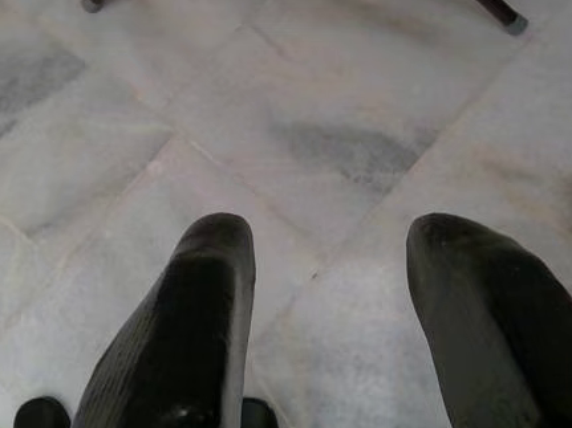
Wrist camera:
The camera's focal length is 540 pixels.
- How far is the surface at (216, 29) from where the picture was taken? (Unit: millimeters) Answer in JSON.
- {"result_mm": 790}
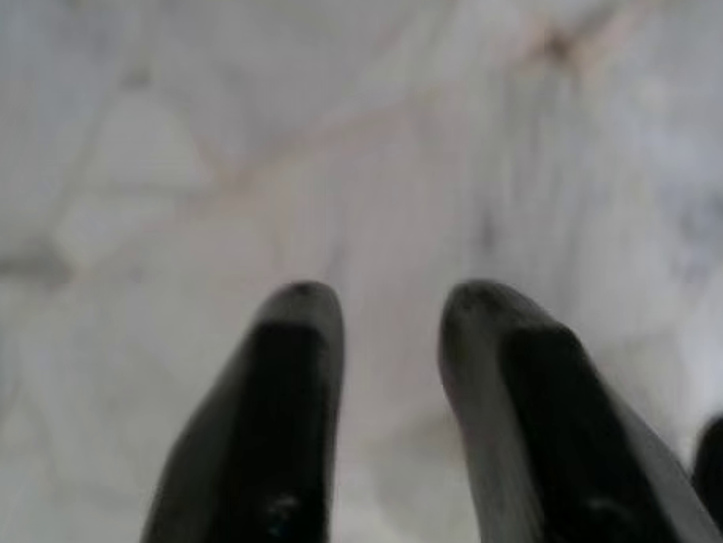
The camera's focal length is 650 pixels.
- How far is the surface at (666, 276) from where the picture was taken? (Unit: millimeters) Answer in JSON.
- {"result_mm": 686}
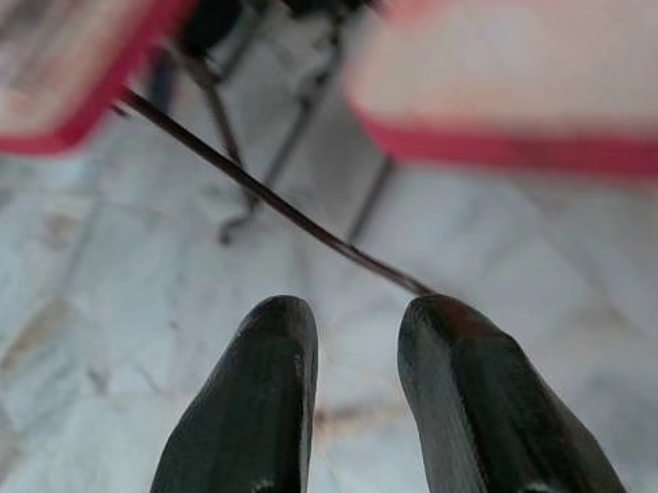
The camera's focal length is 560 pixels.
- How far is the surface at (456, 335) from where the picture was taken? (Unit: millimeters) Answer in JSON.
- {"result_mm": 76}
